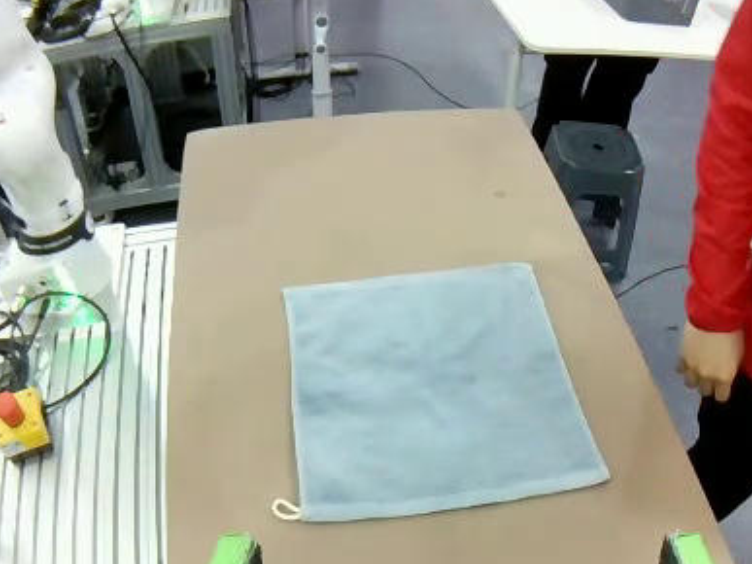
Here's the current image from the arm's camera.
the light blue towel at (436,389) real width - 33 centimetres
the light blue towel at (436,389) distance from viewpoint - 83 centimetres
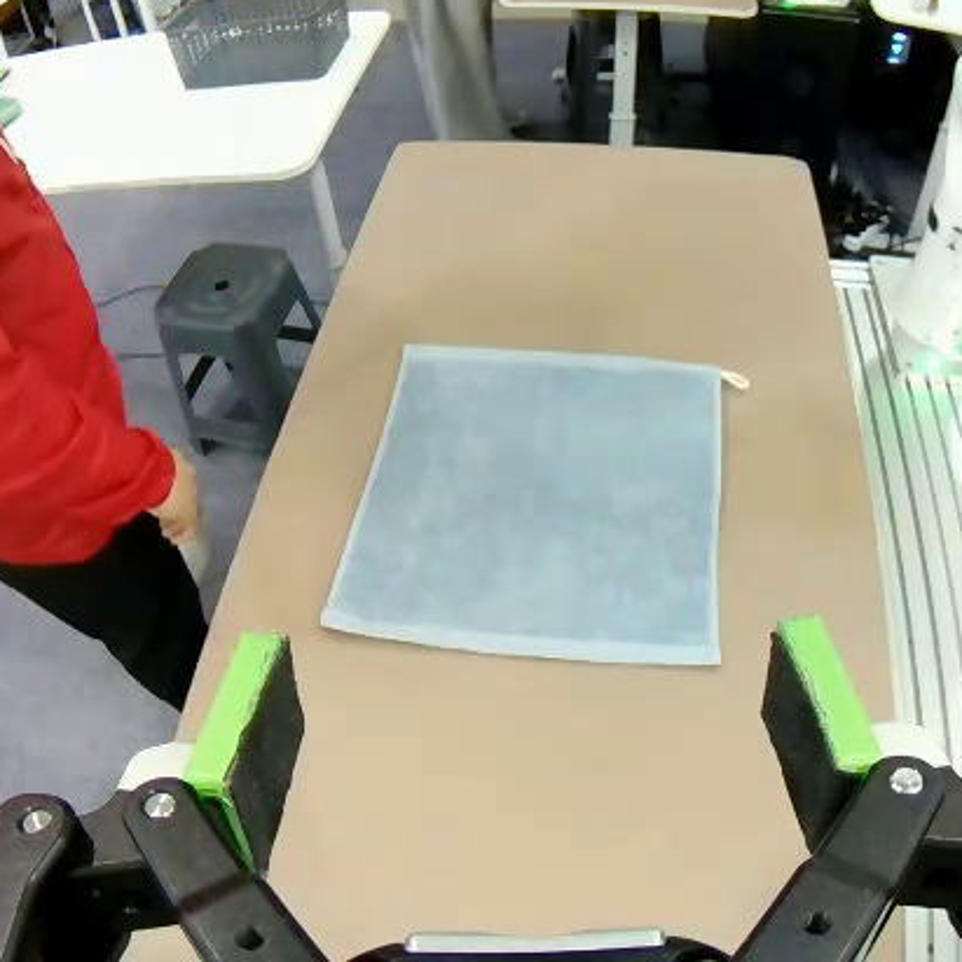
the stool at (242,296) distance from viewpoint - 167 centimetres
